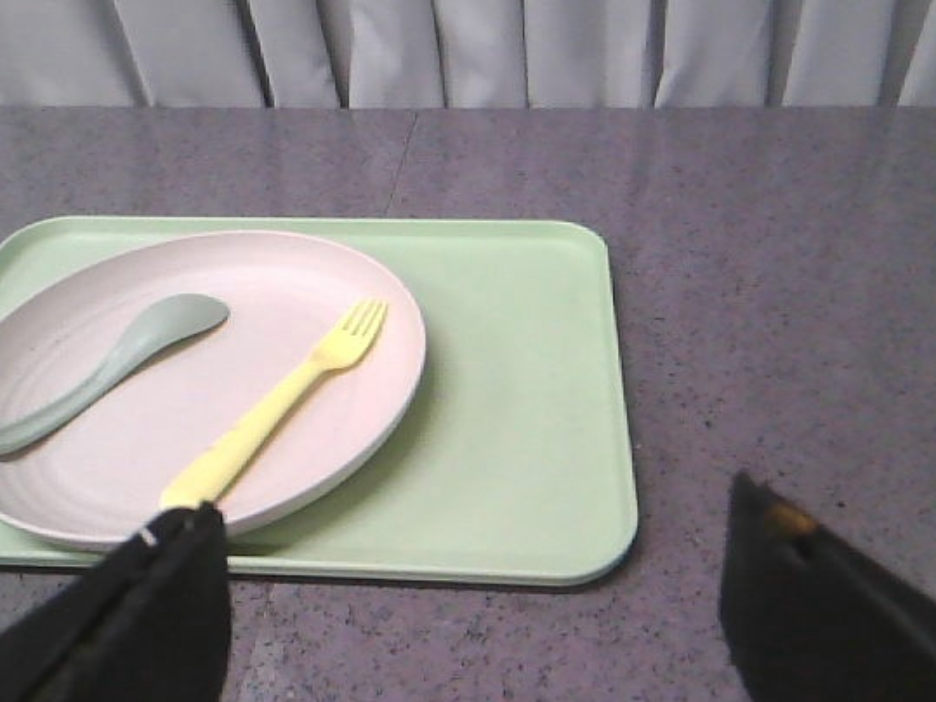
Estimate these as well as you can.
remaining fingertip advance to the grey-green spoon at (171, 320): 33 cm.
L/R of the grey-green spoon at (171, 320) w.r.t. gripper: Left.
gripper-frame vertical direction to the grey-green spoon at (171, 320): Down.
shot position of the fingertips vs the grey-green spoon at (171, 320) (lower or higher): Lower.
